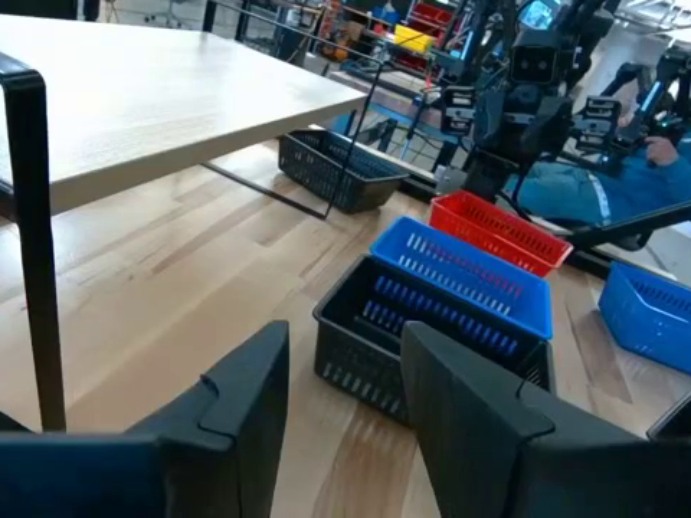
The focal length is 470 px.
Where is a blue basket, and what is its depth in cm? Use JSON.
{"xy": [475, 275], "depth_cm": 45.9}
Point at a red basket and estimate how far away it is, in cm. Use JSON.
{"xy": [536, 246], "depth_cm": 52.4}
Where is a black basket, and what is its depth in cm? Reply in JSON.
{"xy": [380, 297], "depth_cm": 38.0}
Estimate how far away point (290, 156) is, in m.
0.614
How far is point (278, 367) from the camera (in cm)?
8.5
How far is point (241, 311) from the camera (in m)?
0.358
